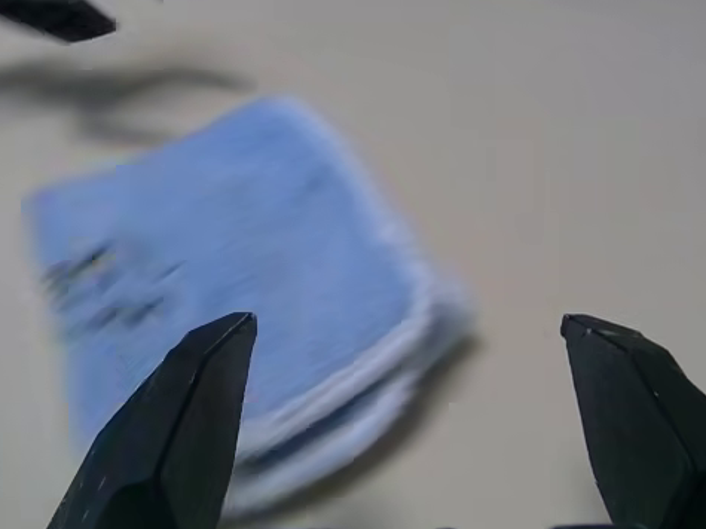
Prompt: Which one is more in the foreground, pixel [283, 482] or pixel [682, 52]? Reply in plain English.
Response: That would be pixel [283, 482].

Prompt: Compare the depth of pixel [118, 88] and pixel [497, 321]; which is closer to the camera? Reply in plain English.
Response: Looks like pixel [497, 321].

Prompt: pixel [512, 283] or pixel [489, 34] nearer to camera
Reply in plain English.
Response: Pixel [512, 283] is the nearer one.

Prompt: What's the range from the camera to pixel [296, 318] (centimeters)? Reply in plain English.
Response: I'd say 19.6 centimeters.

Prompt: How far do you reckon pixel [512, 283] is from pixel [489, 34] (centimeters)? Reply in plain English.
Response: The distance is about 24.8 centimeters.

